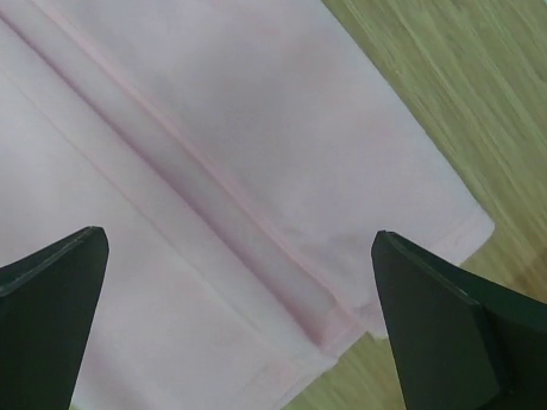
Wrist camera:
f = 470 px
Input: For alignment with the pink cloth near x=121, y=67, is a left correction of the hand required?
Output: yes
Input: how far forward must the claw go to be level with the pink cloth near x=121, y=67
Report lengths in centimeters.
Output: It's 11.6 cm.
